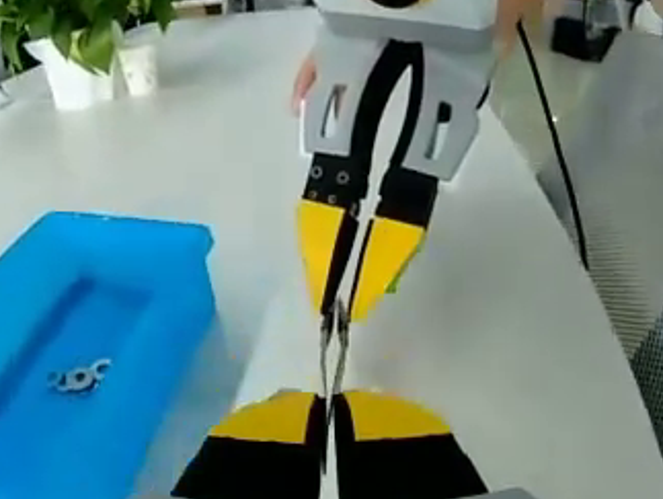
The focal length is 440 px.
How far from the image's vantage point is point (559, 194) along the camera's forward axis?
1.100 feet

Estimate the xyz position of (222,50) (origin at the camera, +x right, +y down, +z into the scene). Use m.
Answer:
(-0.242, -0.436, 0.862)

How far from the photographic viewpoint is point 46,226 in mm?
224

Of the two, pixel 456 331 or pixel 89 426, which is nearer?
pixel 89 426

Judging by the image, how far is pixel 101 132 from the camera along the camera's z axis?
18.96 inches

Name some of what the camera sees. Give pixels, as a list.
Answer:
- tweezers (333, 356)

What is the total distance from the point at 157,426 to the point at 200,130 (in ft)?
1.208

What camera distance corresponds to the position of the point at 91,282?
0.248 meters

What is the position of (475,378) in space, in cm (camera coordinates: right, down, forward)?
(6.9, 6.4, 19.7)

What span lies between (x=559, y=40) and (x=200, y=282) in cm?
511.9

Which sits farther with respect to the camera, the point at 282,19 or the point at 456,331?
the point at 282,19

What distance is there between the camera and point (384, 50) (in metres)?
0.174

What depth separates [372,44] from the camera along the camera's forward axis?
175 mm

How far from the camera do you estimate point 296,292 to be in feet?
0.825

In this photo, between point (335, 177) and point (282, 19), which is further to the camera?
point (282, 19)

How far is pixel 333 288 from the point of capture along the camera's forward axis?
184mm

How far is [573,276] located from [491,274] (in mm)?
57

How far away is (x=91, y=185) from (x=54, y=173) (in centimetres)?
7.5
